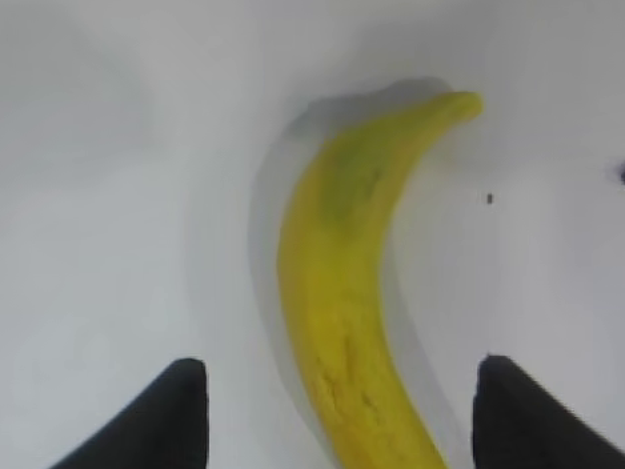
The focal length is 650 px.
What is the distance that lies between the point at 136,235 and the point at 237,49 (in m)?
0.08

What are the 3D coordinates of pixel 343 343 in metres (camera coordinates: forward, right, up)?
(0.219, 0.010, -0.036)

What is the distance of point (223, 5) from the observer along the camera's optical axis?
246 mm

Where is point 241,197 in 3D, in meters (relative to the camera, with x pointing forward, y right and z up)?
(0.251, -0.027, 0.014)

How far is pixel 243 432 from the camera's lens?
0.26 m

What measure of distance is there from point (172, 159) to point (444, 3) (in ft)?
0.40

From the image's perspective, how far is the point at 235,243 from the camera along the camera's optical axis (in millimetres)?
252

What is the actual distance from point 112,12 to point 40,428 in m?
0.15

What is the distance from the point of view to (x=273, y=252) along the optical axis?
10.00 inches

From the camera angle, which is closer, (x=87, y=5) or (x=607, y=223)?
(x=87, y=5)

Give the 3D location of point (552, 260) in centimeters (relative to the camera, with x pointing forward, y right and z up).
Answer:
(27.1, 10.0, -1.1)

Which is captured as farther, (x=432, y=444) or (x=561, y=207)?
(x=561, y=207)

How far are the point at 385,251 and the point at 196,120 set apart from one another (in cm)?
8.9

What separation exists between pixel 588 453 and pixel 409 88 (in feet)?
0.64

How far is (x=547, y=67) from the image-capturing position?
0.27 m

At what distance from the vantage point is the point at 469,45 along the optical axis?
26.0cm

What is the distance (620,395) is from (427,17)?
178mm

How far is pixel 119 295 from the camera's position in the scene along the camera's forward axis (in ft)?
0.81

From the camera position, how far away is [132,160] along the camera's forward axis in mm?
245

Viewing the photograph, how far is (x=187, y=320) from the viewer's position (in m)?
0.25

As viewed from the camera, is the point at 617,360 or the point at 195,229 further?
the point at 617,360
